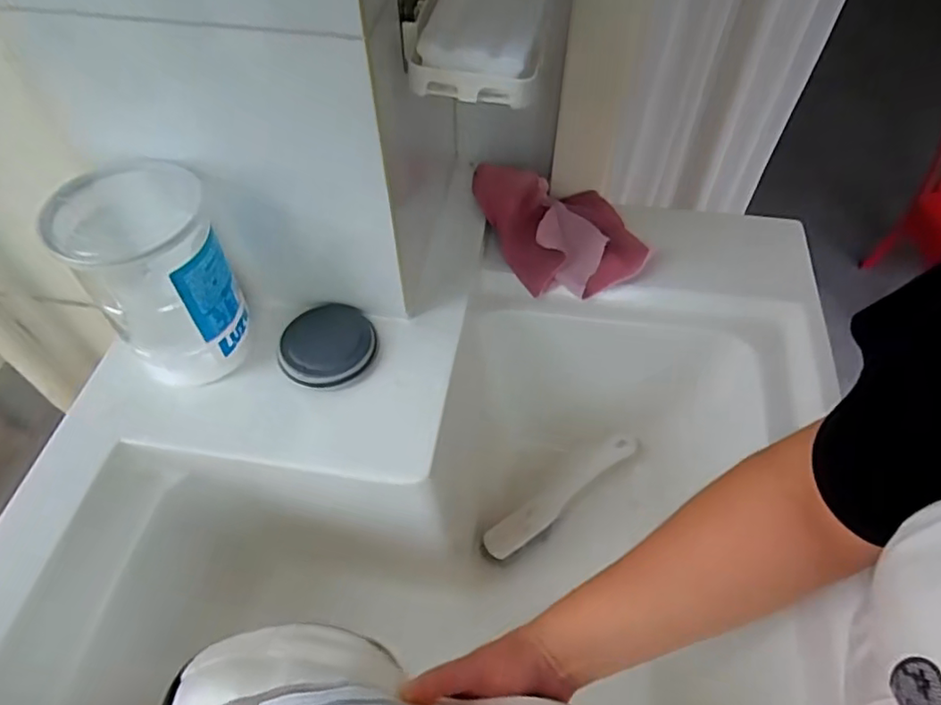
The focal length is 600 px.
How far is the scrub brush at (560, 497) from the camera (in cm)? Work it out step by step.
Edge pixels: (488, 555), (628, 434)
True span parallel to the image plane: about 20.5 cm
Span in the image = sqrt((628 - 488)^2 + (555 - 434)^2) = 185 px
Depth = focal length * true span / span in the image = 600 * 20.5 / 185 = 66.5 cm
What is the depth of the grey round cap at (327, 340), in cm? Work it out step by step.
Edge pixels: (278, 345), (378, 345)
True span parallel to the image plane: about 8.4 cm
Span in the image = 378 - 278 = 100 px
Depth = focal length * true span / span in the image = 600 * 8.4 / 100 = 50.4 cm
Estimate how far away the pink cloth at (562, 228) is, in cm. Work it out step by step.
Edge pixels: (483, 163), (595, 294)
True span parallel to the image plane: about 17.6 cm
Span in the image = sqrt((595 - 483)^2 + (294 - 163)^2) = 172 px
Depth = focal length * true span / span in the image = 600 * 17.6 / 172 = 61.4 cm
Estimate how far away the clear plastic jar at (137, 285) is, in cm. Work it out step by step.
Edge pixels: (83, 174), (238, 367)
True span parallel to the image plane: about 19.1 cm
Span in the image = sqrt((238 - 83)^2 + (367 - 174)^2) = 248 px
Depth = focal length * true span / span in the image = 600 * 19.1 / 248 = 46.2 cm
